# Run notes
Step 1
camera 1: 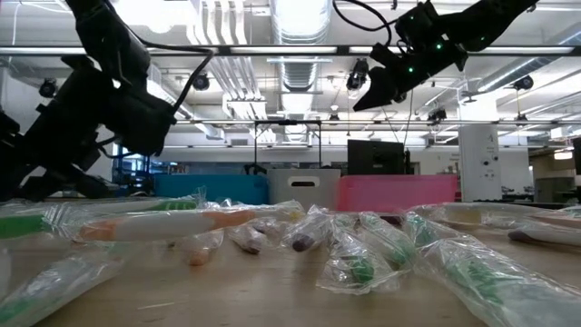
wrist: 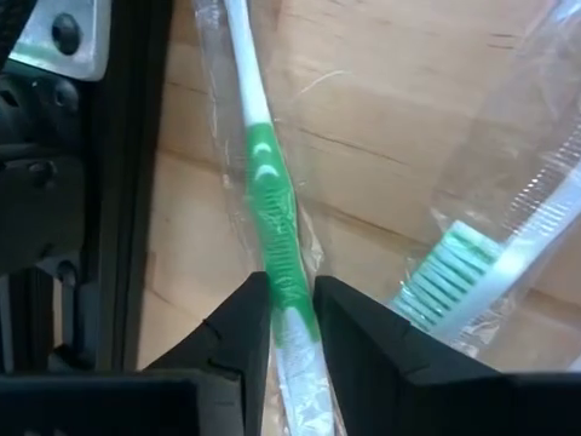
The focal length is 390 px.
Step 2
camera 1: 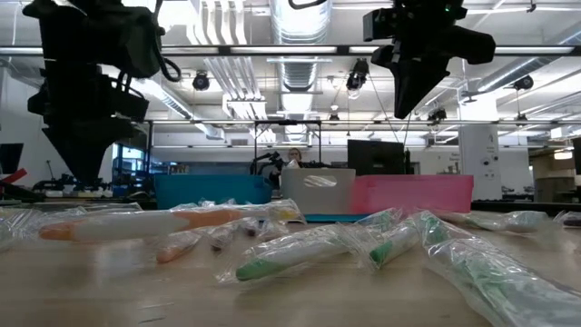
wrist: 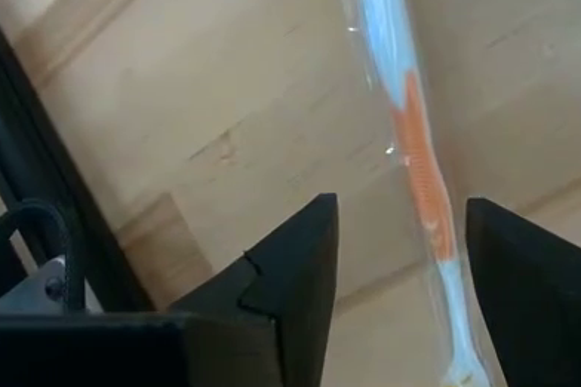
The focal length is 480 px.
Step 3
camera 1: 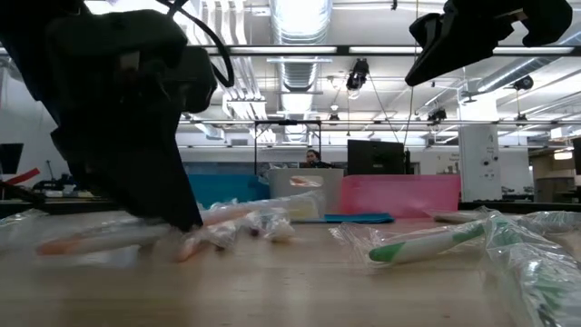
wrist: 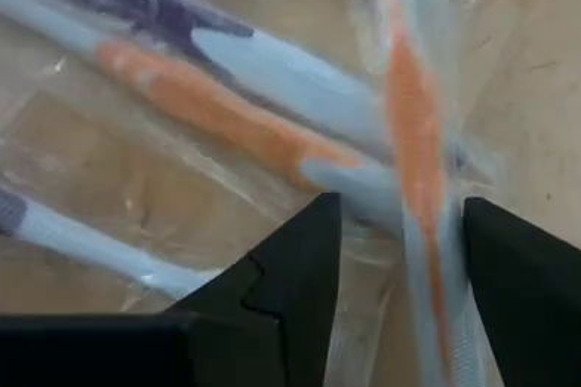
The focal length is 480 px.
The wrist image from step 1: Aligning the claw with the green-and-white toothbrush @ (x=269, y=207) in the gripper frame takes 8 millimetres left and 25 millimetres up.
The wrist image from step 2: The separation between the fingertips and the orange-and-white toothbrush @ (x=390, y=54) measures 62 millimetres.
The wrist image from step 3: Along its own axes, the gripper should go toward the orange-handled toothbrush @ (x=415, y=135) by 3 millimetres right and 16 millimetres up.
